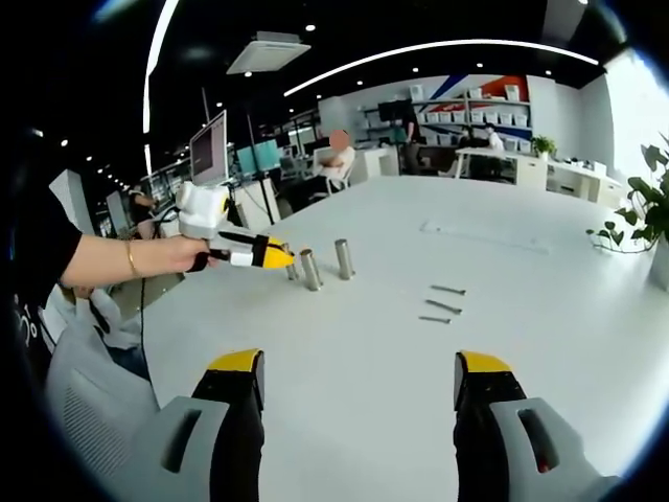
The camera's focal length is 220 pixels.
The range from the camera to the point at column 185, row 345 is 0.256 m.
The distance from the camera to the point at column 231, row 289 is 0.381 m.
Looking at the point at column 424, row 382 and the point at column 432, row 108, the camera sits closer to the point at column 424, row 382.
The point at column 517, row 338 lies at a distance from the point at column 446, row 360 of about 0.096 m.
The distance between the camera and the point at column 446, row 360 comes out to 0.198 m.
